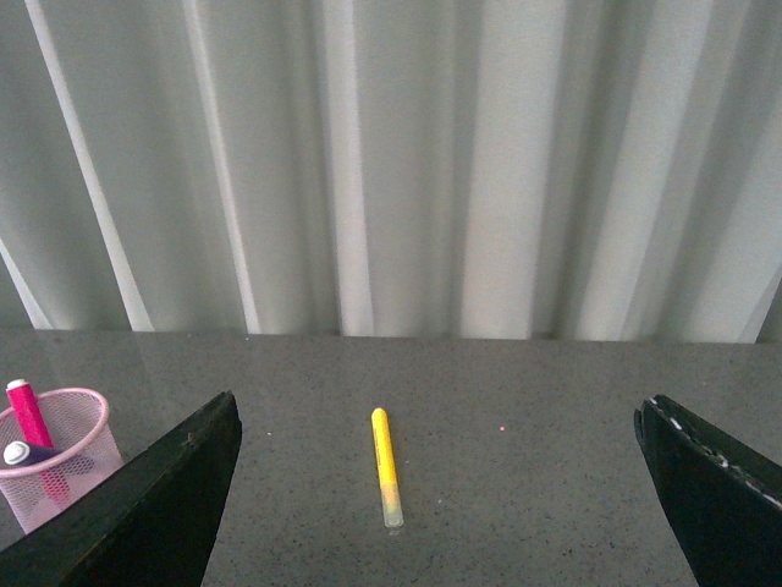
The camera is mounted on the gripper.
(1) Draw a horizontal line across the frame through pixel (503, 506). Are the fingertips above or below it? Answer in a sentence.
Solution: The fingertips appear above pixel (503, 506) in the frame.
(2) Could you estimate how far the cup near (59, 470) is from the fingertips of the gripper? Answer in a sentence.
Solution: From the end effector fingertips to the cup near (59, 470) it is 37.0 cm.
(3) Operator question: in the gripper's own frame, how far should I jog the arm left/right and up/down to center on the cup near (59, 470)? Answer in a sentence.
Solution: The in-plane displacement from the gripper axis to the cup near (59, 470) amounts to 25.1 cm left and 21.5 cm down.
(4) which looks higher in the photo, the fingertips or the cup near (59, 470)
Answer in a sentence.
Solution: In the photo, the fingertips appear higher than the cup near (59, 470).
